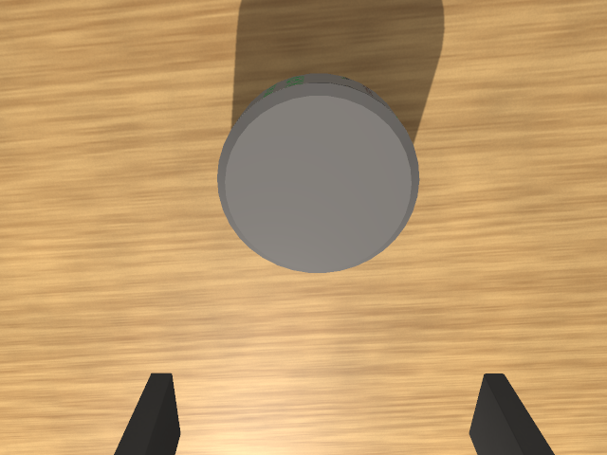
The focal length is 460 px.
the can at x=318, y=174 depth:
19 cm
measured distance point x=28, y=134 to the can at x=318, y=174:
14 cm
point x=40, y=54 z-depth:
20 cm
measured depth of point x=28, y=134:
22 cm
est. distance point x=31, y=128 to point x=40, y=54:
4 cm
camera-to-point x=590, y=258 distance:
24 cm
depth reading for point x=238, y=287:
25 cm
